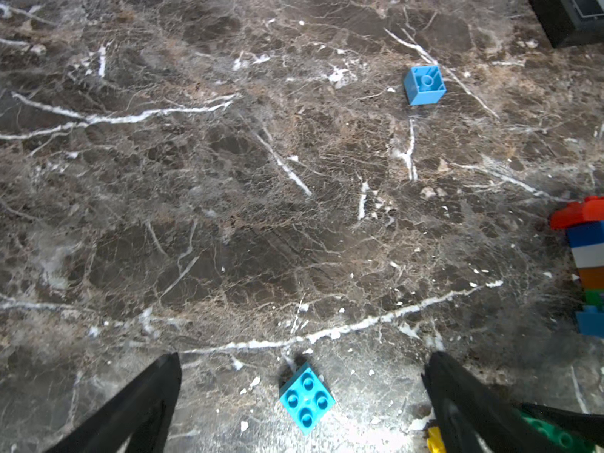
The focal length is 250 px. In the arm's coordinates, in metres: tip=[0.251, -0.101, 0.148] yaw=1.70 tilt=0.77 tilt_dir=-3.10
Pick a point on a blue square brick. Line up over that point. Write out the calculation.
Blue square brick: pixel (306, 400)
Spot straight below the gripper: (286, 328)
Error right in the image ≈ 0.016 m
Error up in the image ≈ -0.046 m
Image right, in the arm's axes = (cos(yaw), sin(yaw)) = (cos(1.70), sin(1.70)) = (-0.129, 0.992)
Image up, in the arm's axes = (-sin(yaw), cos(yaw)) = (-0.992, -0.129)
Move = error right × image right + error up × image up = 0.016 × (-0.129, 0.992) + (-0.046) × (-0.992, -0.129) = (0.044, 0.022) m
Target = tip + move = (0.251, -0.101) + (0.044, 0.022) = (0.295, -0.079) m
Distance to move = √(0.044² + 0.022²) = 0.049 m
Lined up before moving (within 0.02 m)? 0.049 ≥ 0.02, so no
